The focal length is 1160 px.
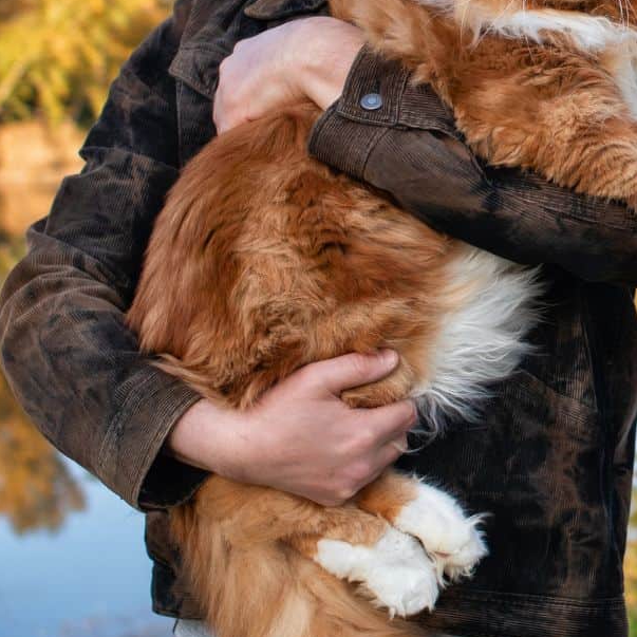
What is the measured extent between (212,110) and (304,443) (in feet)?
2.56

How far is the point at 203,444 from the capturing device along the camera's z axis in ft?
6.41

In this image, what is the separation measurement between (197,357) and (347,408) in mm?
310

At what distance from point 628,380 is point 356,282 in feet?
1.75

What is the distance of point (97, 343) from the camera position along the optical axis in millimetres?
2055

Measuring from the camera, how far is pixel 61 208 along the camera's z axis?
2269mm

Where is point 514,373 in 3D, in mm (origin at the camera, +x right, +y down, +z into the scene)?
(349, 98, 2051)

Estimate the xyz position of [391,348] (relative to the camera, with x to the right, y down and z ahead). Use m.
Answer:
(0.13, 0.05, 2.10)

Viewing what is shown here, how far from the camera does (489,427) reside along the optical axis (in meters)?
2.04

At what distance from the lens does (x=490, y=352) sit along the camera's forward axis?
81.9 inches

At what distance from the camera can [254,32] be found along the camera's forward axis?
2.42 m

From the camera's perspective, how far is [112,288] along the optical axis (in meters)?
2.23

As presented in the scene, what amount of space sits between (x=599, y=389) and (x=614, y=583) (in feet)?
1.09

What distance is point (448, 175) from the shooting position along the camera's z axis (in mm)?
1888

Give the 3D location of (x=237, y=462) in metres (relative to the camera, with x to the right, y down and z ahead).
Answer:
(-0.13, 0.23, 1.94)

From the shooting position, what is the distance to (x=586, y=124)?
200 cm

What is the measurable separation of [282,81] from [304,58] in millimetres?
64

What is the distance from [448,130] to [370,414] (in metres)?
0.50
